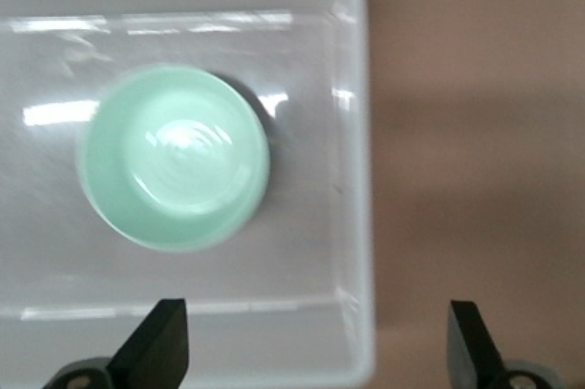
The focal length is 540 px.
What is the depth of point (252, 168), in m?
0.392
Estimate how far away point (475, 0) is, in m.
0.395
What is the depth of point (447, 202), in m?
0.402
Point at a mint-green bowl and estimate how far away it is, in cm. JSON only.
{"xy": [175, 156], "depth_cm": 39.1}
